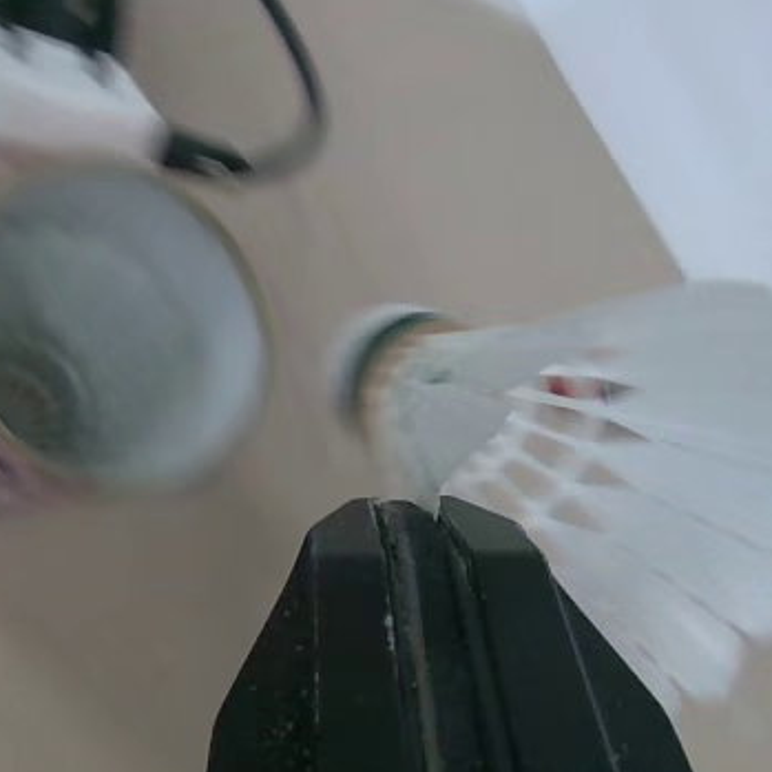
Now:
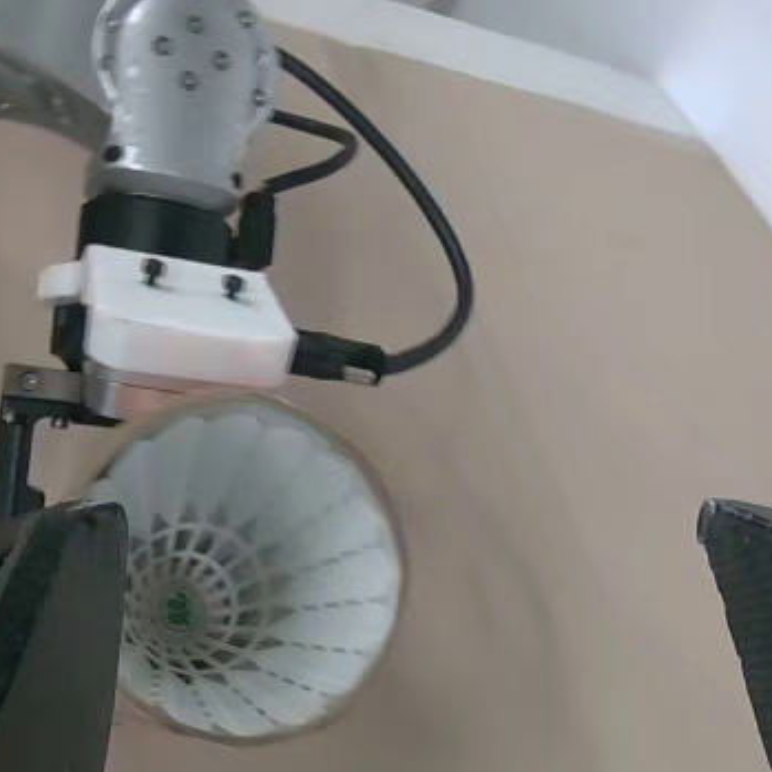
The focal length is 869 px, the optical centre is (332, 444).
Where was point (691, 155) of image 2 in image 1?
[520, 36]
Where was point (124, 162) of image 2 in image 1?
out of view
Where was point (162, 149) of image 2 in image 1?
out of view
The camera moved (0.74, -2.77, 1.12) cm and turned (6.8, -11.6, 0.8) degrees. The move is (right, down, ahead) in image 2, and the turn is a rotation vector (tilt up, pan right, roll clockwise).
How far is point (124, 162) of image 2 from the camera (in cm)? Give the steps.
Same point in image 1: out of view, so can't triangulate
Estimated depth ≈ 23.4 cm
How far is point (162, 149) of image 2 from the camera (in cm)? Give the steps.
Same point in image 1: out of view, so can't triangulate
Estimated depth ≈ 23.6 cm
